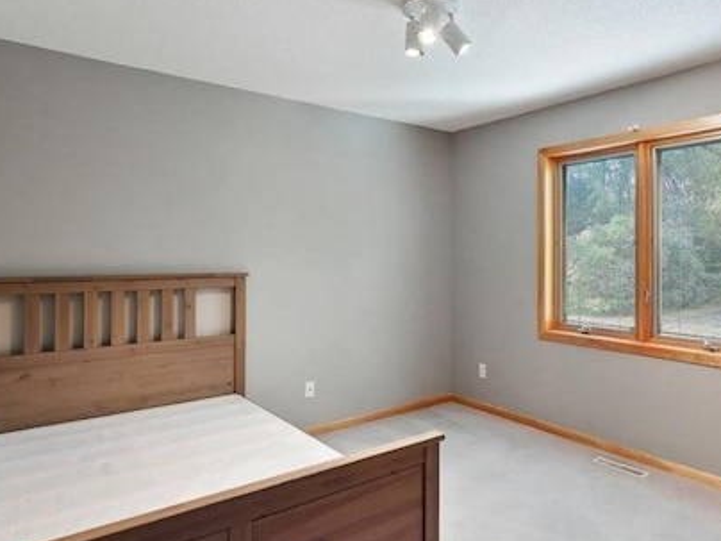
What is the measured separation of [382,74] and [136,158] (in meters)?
1.52

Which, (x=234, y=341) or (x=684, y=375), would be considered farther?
(x=234, y=341)

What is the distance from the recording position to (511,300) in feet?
13.6

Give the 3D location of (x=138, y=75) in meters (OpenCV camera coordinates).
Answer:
(-1.27, -1.14, 3.33)

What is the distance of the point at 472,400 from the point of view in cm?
453

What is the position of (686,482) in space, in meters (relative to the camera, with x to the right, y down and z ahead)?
(1.86, 1.21, 2.88)

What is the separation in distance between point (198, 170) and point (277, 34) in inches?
45.0

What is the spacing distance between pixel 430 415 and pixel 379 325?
0.85 meters

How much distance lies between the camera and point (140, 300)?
3.26 m

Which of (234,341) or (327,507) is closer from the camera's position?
(327,507)

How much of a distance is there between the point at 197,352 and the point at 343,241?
4.30ft

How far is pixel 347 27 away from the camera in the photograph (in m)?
2.56

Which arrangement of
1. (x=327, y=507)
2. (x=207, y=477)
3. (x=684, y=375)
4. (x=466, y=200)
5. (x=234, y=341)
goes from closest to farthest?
(x=327, y=507)
(x=207, y=477)
(x=684, y=375)
(x=234, y=341)
(x=466, y=200)

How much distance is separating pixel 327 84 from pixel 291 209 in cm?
90

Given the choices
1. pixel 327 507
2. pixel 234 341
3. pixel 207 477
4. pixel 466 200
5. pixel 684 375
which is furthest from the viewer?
pixel 466 200

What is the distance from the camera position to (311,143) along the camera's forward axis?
12.9 feet

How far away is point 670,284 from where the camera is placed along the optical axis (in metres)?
3.14

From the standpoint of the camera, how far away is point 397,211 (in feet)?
14.4

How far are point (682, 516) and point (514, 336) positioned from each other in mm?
1796

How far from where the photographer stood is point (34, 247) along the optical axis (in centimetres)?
307

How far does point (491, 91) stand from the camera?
344 cm

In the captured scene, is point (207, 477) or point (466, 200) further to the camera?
point (466, 200)

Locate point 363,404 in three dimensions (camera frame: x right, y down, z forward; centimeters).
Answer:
(4, 103, 423)
